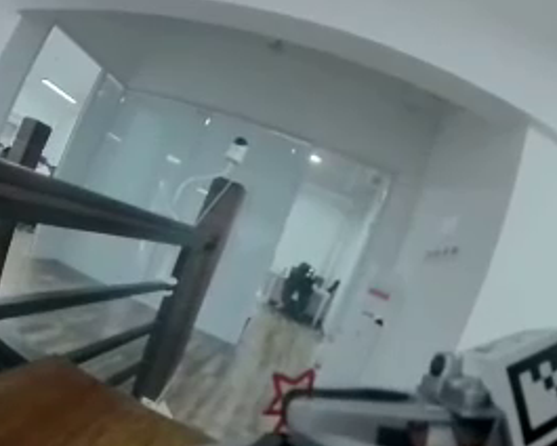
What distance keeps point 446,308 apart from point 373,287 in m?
1.084

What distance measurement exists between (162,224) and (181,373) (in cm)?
165.6

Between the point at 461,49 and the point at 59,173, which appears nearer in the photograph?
the point at 461,49

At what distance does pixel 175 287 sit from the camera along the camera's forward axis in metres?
1.164

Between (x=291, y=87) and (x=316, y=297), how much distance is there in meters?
2.555

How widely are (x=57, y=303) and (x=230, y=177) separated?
3052mm

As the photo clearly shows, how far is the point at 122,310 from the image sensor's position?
9.011 feet

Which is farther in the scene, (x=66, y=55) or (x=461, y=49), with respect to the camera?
(x=66, y=55)

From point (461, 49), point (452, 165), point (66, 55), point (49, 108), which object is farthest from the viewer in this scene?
point (49, 108)

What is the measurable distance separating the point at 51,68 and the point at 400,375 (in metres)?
7.374

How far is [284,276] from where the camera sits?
4059 mm

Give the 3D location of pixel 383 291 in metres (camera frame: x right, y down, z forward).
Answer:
(0.910, 0.570, 2.615)

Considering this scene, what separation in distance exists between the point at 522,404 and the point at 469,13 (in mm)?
1994

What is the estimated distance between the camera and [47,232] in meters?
3.155

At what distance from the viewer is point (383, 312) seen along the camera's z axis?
2569 millimetres

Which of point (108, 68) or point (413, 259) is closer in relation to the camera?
point (413, 259)

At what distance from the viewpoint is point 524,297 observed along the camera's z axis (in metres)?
1.304

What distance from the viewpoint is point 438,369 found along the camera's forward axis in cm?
22.0

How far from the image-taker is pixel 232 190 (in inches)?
58.43

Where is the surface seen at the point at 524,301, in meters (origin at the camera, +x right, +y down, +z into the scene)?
(1.205, 0.339, 1.301)

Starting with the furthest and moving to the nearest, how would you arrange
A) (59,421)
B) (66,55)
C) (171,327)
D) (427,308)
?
(66,55)
(427,308)
(171,327)
(59,421)

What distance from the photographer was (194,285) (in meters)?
1.396

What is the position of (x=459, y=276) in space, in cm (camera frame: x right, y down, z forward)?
(99.1, 26.6, 159.3)
